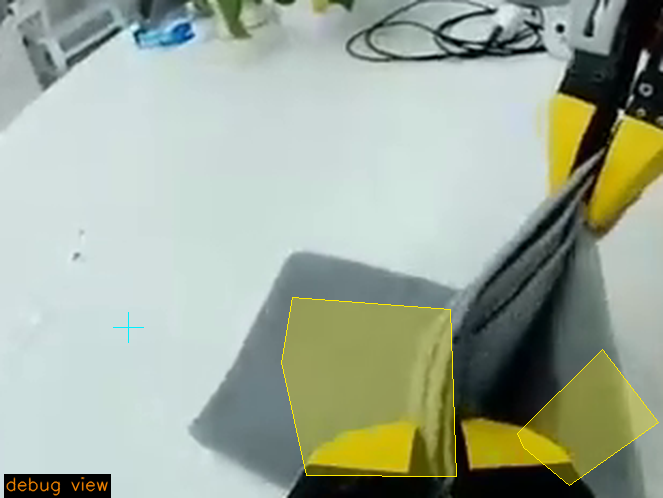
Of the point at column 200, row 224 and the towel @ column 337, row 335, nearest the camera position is the towel @ column 337, row 335.
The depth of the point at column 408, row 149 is 47 centimetres.
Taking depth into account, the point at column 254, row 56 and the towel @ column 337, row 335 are 54 centimetres apart.
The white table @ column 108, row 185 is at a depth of 55 centimetres.
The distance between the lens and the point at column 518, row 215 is 38 centimetres.
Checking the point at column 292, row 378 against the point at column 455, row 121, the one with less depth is the point at column 292, row 378.
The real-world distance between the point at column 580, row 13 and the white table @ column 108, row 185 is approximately 56 centimetres.
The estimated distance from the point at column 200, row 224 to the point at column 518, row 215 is 31 centimetres.
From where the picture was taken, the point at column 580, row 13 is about 16 centimetres away.
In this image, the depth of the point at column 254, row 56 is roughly 70 centimetres.
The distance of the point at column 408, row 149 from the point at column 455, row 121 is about 7 centimetres.
